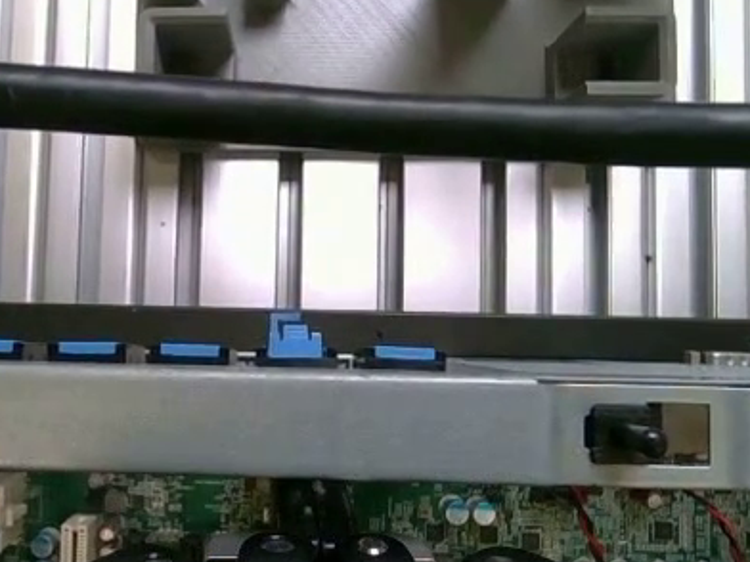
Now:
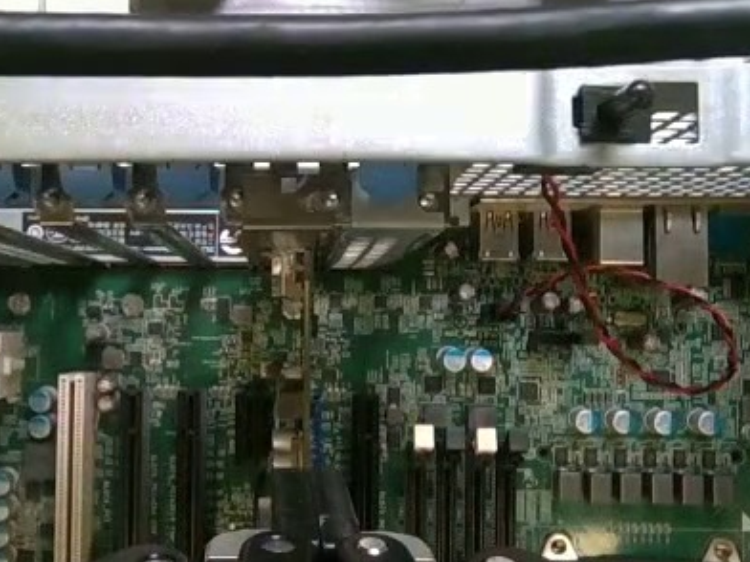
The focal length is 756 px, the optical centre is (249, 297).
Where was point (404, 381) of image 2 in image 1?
[407, 529]
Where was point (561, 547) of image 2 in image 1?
out of view
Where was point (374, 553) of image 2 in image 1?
on the gripper
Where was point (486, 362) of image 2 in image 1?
[489, 516]
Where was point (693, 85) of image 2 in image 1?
[703, 407]
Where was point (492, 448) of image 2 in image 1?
out of view
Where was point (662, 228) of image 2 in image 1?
hidden
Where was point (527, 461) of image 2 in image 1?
out of view
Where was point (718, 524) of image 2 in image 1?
out of view
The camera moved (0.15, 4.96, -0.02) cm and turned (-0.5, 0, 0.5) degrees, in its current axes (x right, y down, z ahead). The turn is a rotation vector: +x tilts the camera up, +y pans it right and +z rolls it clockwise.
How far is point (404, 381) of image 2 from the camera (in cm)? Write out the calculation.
Same point in image 1: (407, 529)
Lens distortion: small
Corrected for the turn = (407, 529) rotated by (0.5, 0, -0.5) degrees = (409, 520)
Shift in y = 520 − 381 = 139 px
Pixels from centre = 520 − 297 = 223 px
Depth = (focal length × move down − pixels from centre × move ahead) / shift = (756 × 4.96 − 223 × (-0.02)) / 139 = (3749.76 − (-4.46)) / 139 = 3754.22 / 139 = 27.0 cm
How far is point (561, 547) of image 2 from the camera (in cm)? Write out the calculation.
Same point in image 1: out of view, so can't triangulate
Depth by eye ≈ 25.9 cm
